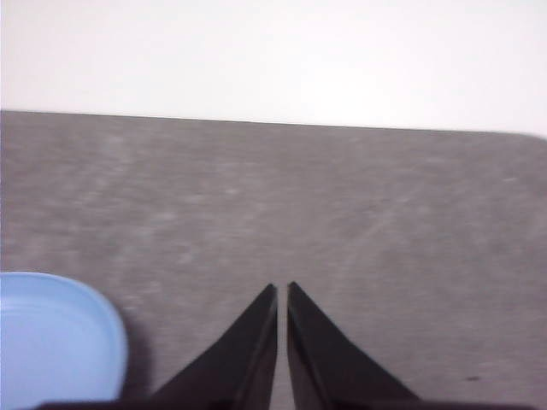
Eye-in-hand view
Input: How far off is the surface at x=483, y=214 from the surface at x=138, y=42?
Output: 58.0 centimetres
Input: Of the surface at x=332, y=146 and the surface at x=306, y=242, which lies nearer to the camera?
Output: The surface at x=306, y=242
Input: What is the distance between the camera and the surface at x=138, y=42?
Output: 64.0 centimetres
Input: Estimate the camera's range to the surface at x=511, y=358.
Output: 27.9 centimetres
Input: Compute the norm of the vector from the surface at x=511, y=358 to the surface at x=306, y=242.
Output: 19.2 centimetres
